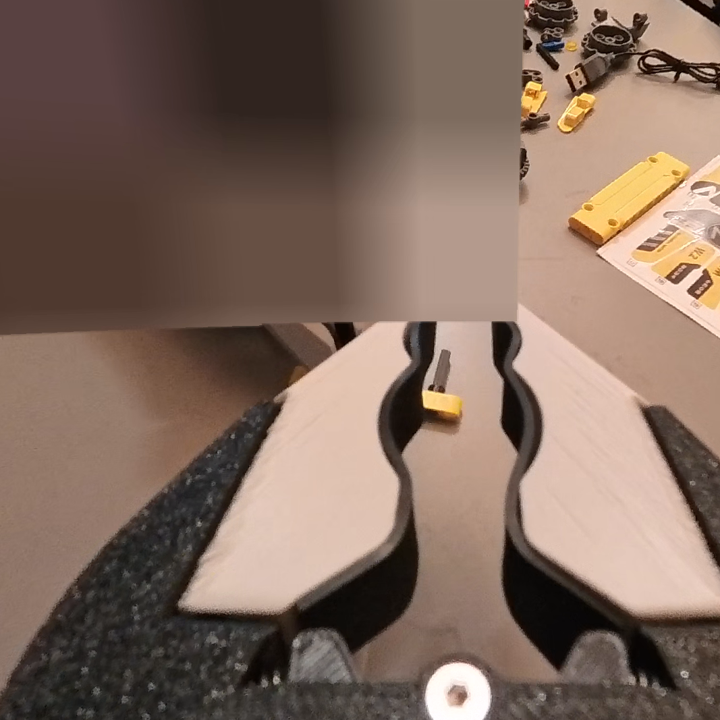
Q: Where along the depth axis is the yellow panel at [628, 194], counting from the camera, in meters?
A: 0.277
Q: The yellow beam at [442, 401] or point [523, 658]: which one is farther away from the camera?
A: yellow beam at [442, 401]
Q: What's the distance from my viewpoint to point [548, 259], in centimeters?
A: 26.6
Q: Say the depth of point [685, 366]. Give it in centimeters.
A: 22.2
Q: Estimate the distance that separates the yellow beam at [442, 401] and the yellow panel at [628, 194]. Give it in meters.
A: 0.169
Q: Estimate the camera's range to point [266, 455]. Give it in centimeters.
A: 8.9
